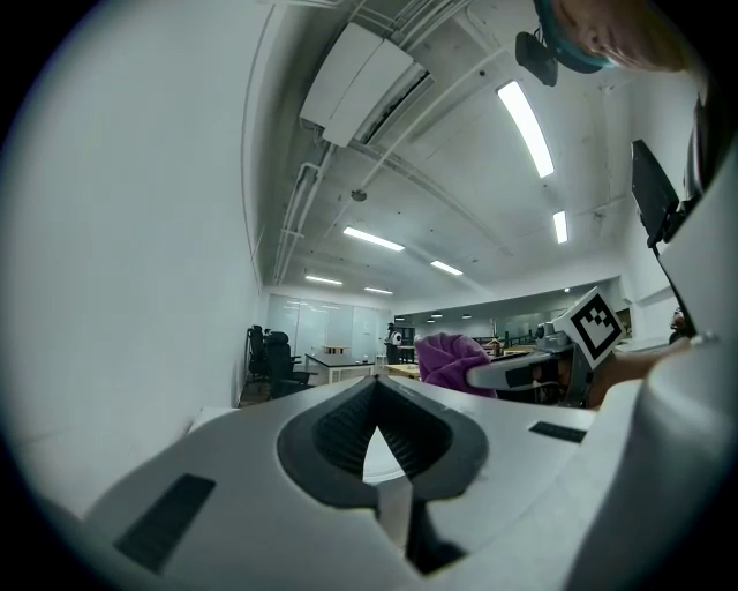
Can you tell me whether the surface at (400, 133) or the cloth seen at (451, 360) is closer to the camera? Answer in JSON.
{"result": "cloth seen at (451, 360)"}
Does the surface at (460, 327) or the surface at (413, 372) sit farther from the camera? Answer in JSON.
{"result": "surface at (460, 327)"}
Kindly provide the distance between the cloth seen at (451, 360) and the surface at (400, 133). Answer in m. Answer in JSON.
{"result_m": 2.46}
Taking depth into account, what's the distance between the surface at (460, 327) and the surface at (256, 353)? Answer in m. Answer in JSON.
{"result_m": 6.04}
how far between the surface at (413, 372) and the surface at (413, 204)
Answer in m. Answer in JSON.
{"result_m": 2.88}
Guess how far the surface at (256, 353) is from the lens. Answer in m. Answer in JSON.
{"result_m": 2.91}
